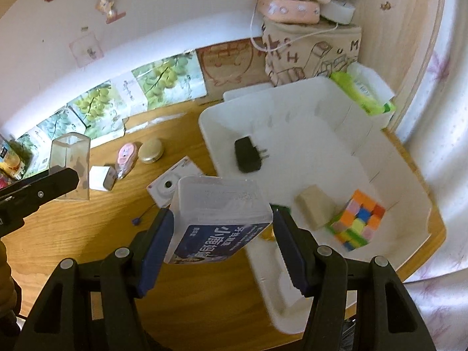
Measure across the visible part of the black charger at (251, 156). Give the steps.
True span ≈ 6.1 cm
Endpoints: (246, 136), (255, 171)
Apparent span = √((255 − 246)² + (171 − 136)²) = 36 px
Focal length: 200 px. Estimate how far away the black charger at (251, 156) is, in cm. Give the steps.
Depth = focal length × true span ÷ apparent span = 200 × 6.1 ÷ 36 = 33.9 cm
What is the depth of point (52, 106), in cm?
39.7
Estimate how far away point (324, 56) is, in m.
0.323
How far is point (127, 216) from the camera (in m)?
0.317
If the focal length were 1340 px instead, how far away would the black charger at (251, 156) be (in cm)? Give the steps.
Depth = focal length × true span ÷ apparent span = 1340 × 6.1 ÷ 36 = 227.1 cm
